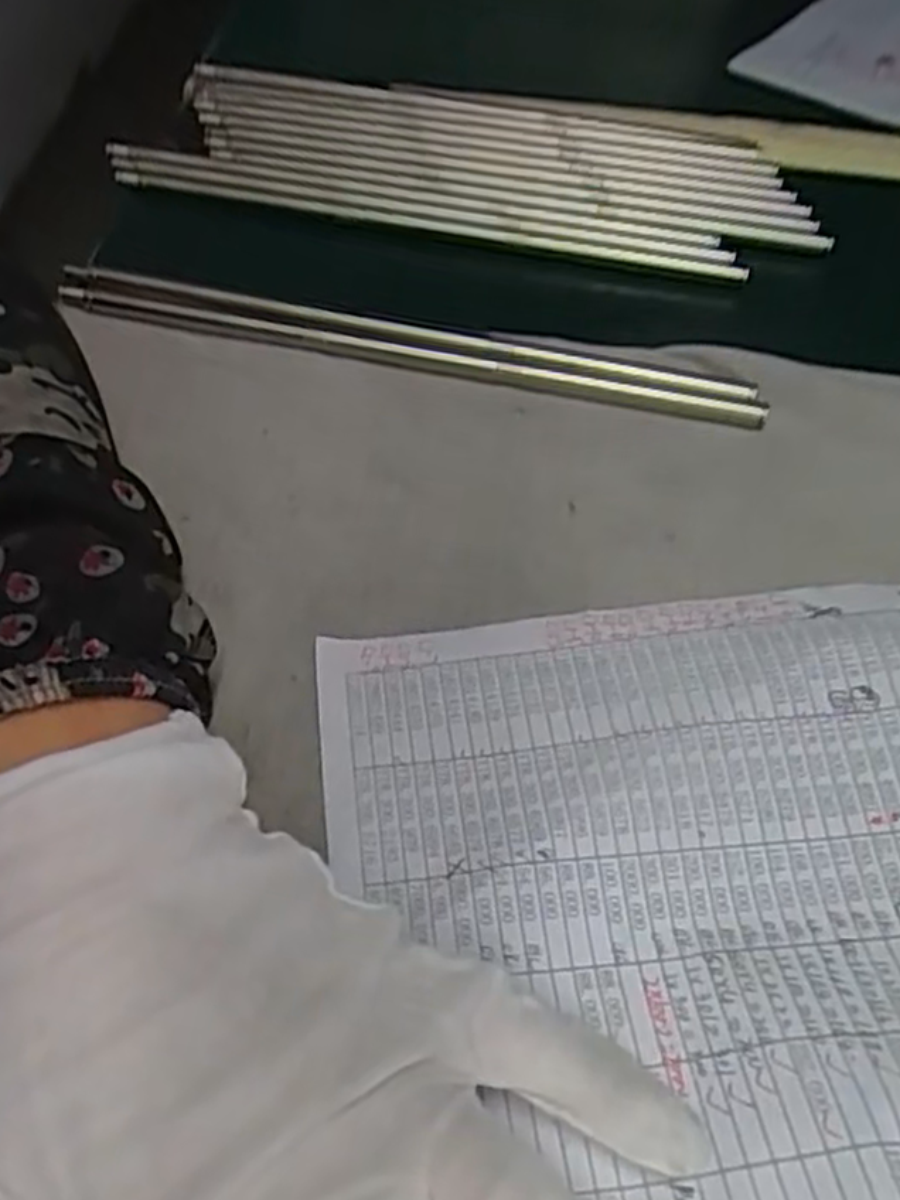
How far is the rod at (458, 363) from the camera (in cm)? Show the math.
Edge pixels: (58, 292), (766, 417)
True size ≈ 22.9 cm
Size in the image = sqrt((766 - 58)^2 + (417 - 292)^2) = 719 px
Focal length ≈ 1000 px
Depth = focal length * true size / size in the image = 1000 * 22.9 / 719 = 31.8 cm
